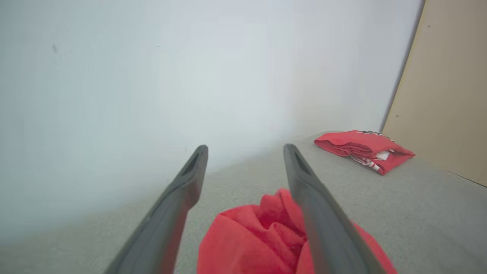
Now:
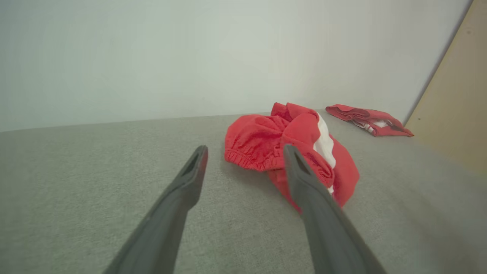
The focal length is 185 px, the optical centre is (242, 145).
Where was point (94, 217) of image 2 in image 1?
out of view
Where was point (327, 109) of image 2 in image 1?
[316, 142]
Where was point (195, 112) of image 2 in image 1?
[160, 172]
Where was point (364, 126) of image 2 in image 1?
[367, 163]
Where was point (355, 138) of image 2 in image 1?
[363, 185]
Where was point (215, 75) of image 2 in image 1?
[177, 125]
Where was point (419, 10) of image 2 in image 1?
[384, 15]
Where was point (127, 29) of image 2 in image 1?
[41, 94]
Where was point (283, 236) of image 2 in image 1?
out of view
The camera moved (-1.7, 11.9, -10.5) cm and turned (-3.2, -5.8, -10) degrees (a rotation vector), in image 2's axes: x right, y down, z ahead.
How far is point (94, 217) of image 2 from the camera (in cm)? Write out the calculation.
Same point in image 1: out of view, so can't triangulate
Depth ~ 18.6 cm
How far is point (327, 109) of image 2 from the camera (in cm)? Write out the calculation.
Same point in image 1: (316, 142)
Lens distortion: small
Corrected for the turn = (316, 142) rotated by (3.2, 5.8, 10) degrees = (339, 147)
Shift in y = 147 - 109 = 38 px
Pixels from centre = 147 - 145 = 2 px
Depth = (focal length * move down - pixels from centre * move ahead) / shift = (185 * 11.9 - 2 * (-10.5)) / 38 = (2201.5 - (-21)) / 38 = 2222.5 / 38 = 58.5 cm
